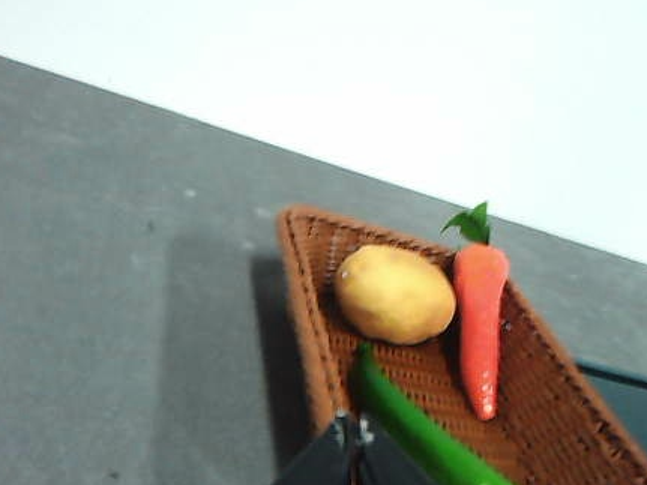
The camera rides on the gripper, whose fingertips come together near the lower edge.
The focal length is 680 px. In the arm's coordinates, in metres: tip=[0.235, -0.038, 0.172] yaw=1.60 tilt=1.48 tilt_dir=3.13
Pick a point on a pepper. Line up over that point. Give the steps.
Pepper: pixel (440, 448)
Where the gripper would land: below the image
Error right in the image ~ 0.091 m
Error up in the image ~ 0.178 m
Image right, in the arm's axes = (cos(yaw), sin(yaw)) = (cos(1.60), sin(1.60)) = (-0.029, 1.000)
Image up, in the arm's axes = (-sin(yaw), cos(yaw)) = (-1.000, -0.029)
Move = error right * image right + error up * image up = 0.091 * (-0.029, 1.000) + 0.178 * (-1.000, -0.029) = (-0.181, 0.086) m
Goal = tip + move = (0.235, -0.038) + (-0.181, 0.086) = (0.054, 0.048) m
Distance to move = sqrt((-0.181)**2 + 0.086**2) = 0.200 m
Lined up before the move (within 0.02 m)? 0.200 >= 0.02, so no
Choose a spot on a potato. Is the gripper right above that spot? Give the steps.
Potato: pixel (395, 295)
Where the gripper would land: below the image
Error right in the image ~ 0.064 m
Error up in the image ~ 0.290 m
Image right, in the arm's axes = (cos(yaw), sin(yaw)) = (cos(1.60), sin(1.60)) = (-0.029, 1.000)
Image up, in the arm's axes = (-sin(yaw), cos(yaw)) = (-1.000, -0.029)
Move = error right * image right + error up * image up = 0.064 * (-0.029, 1.000) + 0.290 * (-1.000, -0.029) = (-0.292, 0.056) m
Goal = tip + move = (0.235, -0.038) + (-0.292, 0.056) = (-0.057, 0.018) m
Distance to move = sqrt((-0.292)**2 + 0.056**2) = 0.297 m
Lined up (within 0.02 m)? 0.297 >= 0.02, so no
